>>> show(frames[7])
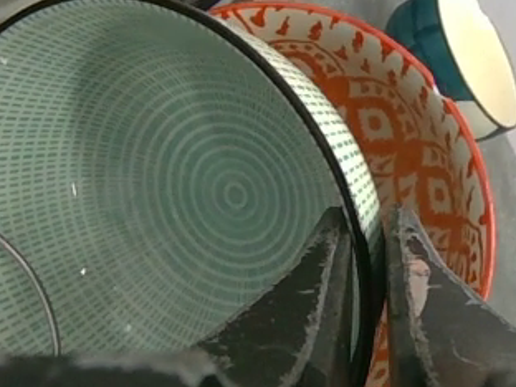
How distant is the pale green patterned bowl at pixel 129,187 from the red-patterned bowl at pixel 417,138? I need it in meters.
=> 0.075 m
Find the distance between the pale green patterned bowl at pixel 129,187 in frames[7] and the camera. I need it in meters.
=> 0.193 m
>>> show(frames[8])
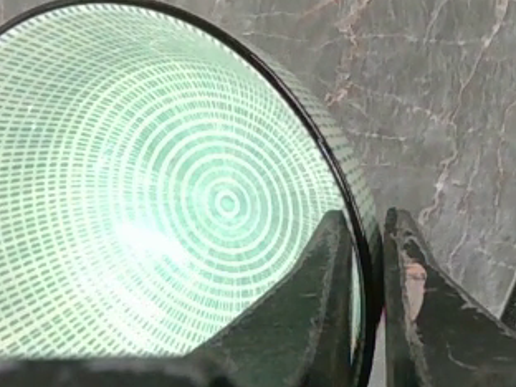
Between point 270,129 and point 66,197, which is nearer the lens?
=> Point 270,129
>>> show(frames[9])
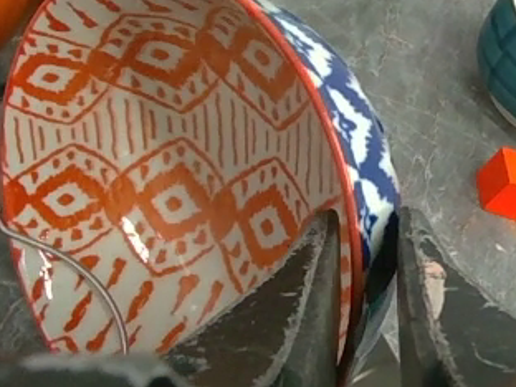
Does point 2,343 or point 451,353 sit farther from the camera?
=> Point 2,343
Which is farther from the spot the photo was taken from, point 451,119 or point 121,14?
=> Point 451,119
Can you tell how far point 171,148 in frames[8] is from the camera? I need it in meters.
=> 0.184 m
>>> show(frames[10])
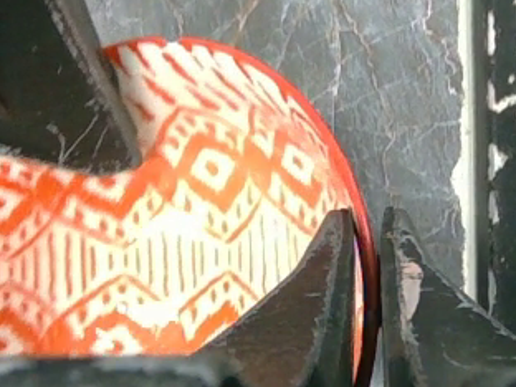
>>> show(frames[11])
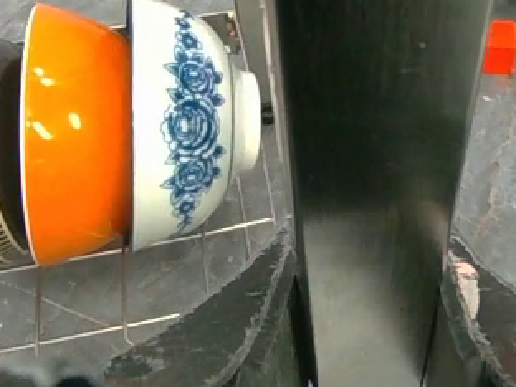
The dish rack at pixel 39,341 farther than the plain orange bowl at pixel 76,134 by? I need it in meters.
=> 0.102 m
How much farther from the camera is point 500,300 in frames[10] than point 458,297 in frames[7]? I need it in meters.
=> 0.087 m
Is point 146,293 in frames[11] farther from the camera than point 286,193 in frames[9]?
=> Yes
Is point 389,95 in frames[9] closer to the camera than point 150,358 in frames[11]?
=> No
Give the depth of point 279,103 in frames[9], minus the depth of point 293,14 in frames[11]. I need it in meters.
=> 0.103 m
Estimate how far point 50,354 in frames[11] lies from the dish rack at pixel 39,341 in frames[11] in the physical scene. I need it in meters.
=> 0.011 m
